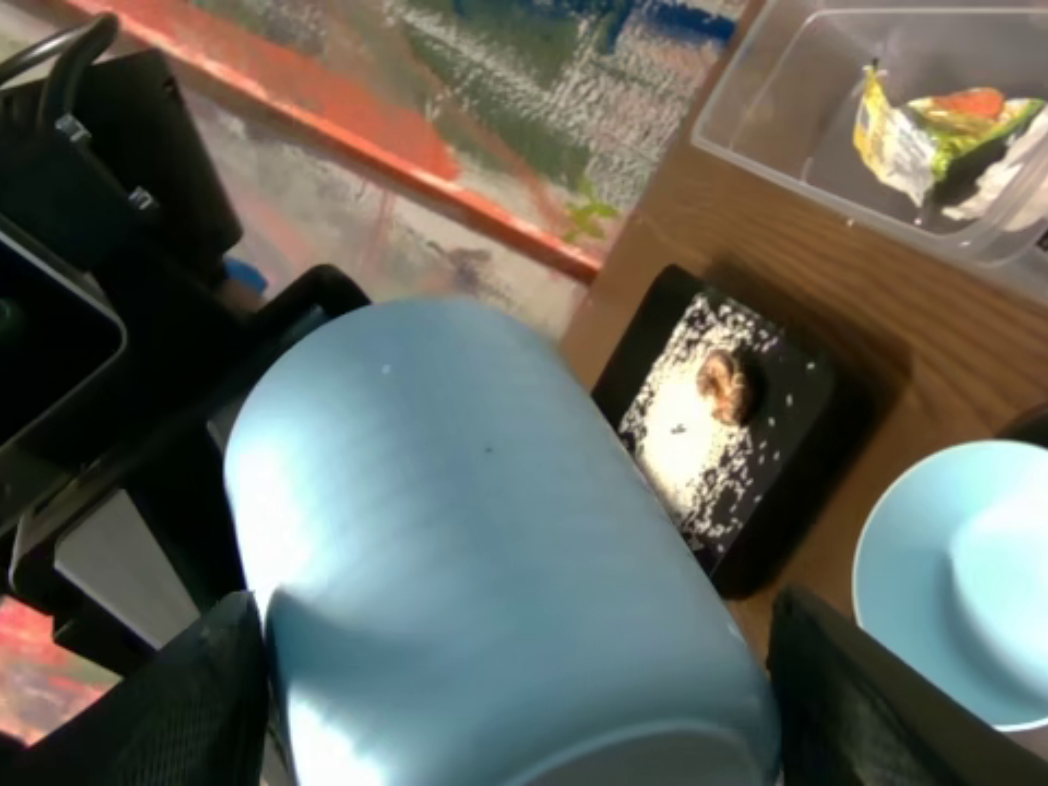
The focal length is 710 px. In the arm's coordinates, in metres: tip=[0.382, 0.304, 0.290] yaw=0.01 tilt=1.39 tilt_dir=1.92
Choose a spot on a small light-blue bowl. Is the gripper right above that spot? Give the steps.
Small light-blue bowl: pixel (1009, 586)
Spot straight below the gripper: (529, 649)
Offset right in the picture: about -0.067 m, after correcting for the viewing angle (in raw pixels, the point is right of the landing spot)
Offset up in the picture: about 0.119 m
Picture right, in the arm's axes = (cos(yaw), sin(yaw)) = (cos(0.01), sin(0.01)) = (1.000, 0.010)
Picture up, in the arm's axes = (-sin(yaw), cos(yaw)) = (-0.010, 1.000)
Move = offset right * picture right + offset up * picture up = -0.067 * (1.000, 0.010) + 0.119 * (-0.010, 1.000) = (-0.068, 0.118) m
Target = tip + move = (0.382, 0.304) + (-0.068, 0.118) = (0.314, 0.422) m
Distance to move = sqrt((-0.068)^2 + 0.118^2) = 0.136 m
Lined up (within 0.02 m)? 0.136 >= 0.02, so no
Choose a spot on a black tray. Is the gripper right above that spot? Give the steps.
Black tray: pixel (787, 479)
Spot straight below the gripper: (529, 649)
Offset right in the picture: about -0.143 m, after correcting for the viewing angle (in raw pixels, the point is right of the landing spot)
Offset up in the picture: about 0.214 m
Picture right, in the arm's axes = (cos(yaw), sin(yaw)) = (cos(0.01), sin(0.01)) = (1.000, 0.010)
Picture up, in the arm's axes = (-sin(yaw), cos(yaw)) = (-0.010, 1.000)
Move = offset right * picture right + offset up * picture up = -0.143 * (1.000, 0.010) + 0.214 * (-0.010, 1.000) = (-0.145, 0.213) m
Target = tip + move = (0.382, 0.304) + (-0.145, 0.213) = (0.237, 0.517) m
Distance to move = sqrt((-0.145)^2 + 0.213^2) = 0.258 m
Lined up (within 0.02 m)? 0.258 >= 0.02, so no
